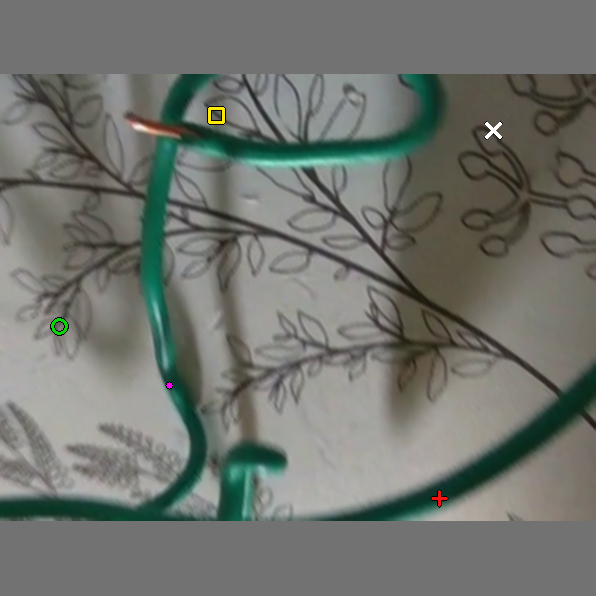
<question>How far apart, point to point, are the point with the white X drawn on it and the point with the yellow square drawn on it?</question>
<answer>3.5cm</answer>
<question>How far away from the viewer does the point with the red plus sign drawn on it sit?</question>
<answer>9.6cm</answer>
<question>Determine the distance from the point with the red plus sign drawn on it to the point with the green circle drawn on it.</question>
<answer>6.3cm</answer>
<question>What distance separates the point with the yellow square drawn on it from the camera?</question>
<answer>8.4cm</answer>
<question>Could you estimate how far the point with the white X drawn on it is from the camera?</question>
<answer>8.0cm</answer>
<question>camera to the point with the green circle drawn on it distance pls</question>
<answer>9.6cm</answer>
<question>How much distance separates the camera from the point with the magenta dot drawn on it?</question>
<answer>9.6cm</answer>
